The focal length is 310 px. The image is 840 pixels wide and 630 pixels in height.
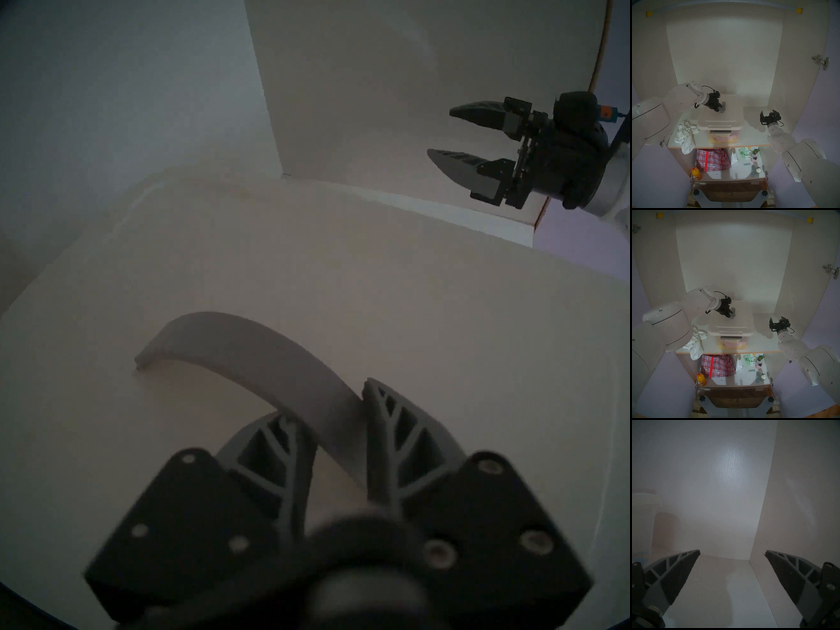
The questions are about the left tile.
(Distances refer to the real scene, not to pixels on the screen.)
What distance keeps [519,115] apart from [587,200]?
0.126 metres

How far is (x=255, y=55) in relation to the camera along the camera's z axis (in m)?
0.479

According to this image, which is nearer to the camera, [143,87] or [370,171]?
[143,87]

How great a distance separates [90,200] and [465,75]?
52.0 cm

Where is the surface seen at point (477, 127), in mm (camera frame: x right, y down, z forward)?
(245, -289, 420)

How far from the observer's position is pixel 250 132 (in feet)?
1.790

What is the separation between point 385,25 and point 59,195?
47.0 cm

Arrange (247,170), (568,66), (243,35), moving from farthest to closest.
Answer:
1. (247,170)
2. (243,35)
3. (568,66)

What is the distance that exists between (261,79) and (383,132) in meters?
0.242

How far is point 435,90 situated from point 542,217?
0.276 m

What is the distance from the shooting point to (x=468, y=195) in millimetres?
518

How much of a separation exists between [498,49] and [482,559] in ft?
1.715

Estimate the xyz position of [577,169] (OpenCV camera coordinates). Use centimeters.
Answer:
(24.6, -13.8, 23.9)

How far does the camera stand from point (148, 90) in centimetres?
34.8

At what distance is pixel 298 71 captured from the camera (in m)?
0.475

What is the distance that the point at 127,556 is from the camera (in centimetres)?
5.0

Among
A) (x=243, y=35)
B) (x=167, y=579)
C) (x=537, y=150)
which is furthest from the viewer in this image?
(x=243, y=35)

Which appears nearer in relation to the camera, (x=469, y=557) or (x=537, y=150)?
(x=469, y=557)

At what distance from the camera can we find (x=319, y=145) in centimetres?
58.0

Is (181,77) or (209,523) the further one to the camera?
(181,77)

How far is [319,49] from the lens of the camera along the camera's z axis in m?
0.431

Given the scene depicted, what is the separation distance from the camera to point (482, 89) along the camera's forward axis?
37.4cm

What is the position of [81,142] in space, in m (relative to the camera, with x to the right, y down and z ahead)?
(-0.265, -0.193, 0.304)
